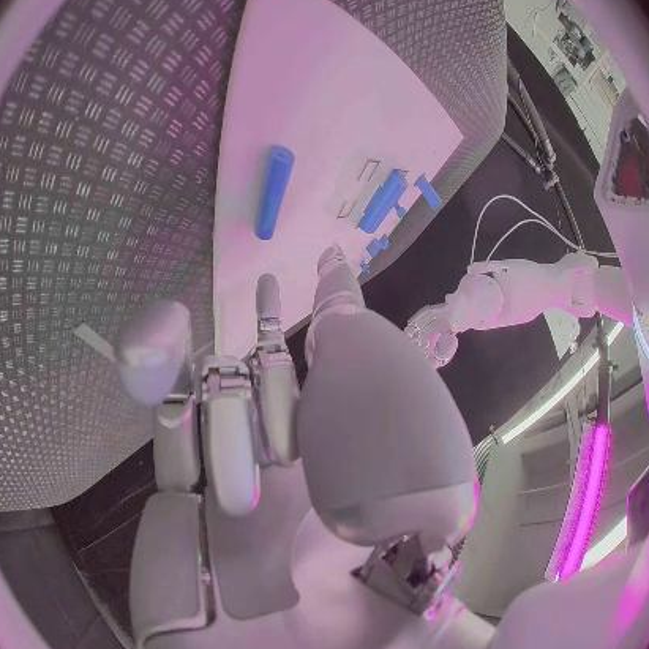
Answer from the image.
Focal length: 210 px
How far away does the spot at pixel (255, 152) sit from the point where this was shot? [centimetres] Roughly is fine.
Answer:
Estimated at 10 cm.
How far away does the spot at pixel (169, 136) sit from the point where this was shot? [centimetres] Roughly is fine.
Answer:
Estimated at 7 cm.
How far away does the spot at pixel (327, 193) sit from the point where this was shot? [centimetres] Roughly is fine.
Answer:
Estimated at 17 cm.
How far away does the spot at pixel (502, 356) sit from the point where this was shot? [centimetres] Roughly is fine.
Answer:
Estimated at 88 cm.
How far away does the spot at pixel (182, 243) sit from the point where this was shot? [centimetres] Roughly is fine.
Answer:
Estimated at 11 cm.
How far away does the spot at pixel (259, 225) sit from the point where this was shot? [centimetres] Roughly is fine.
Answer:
Estimated at 13 cm.
